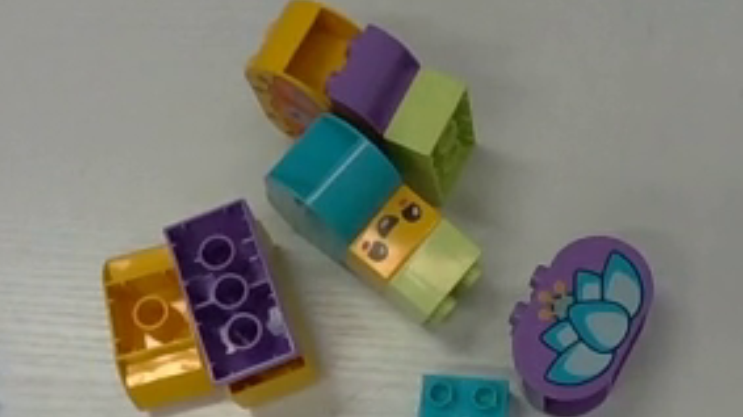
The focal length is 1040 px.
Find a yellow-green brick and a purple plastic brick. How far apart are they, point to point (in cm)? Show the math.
Yellow-green brick: pixel (445, 263), depth ≈ 37.2 cm
Purple plastic brick: pixel (216, 247), depth ≈ 37.8 cm
Difference across the image ≈ 8.4 cm
Depth difference = 37.8 − 37.2 = 0.6 cm
Distance = √(difference across the image² + depth difference²) = √(8.4² + 0.6²) = 8.4 cm
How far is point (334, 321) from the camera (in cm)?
40.2
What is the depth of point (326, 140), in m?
0.36
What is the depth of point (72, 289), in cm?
41.2
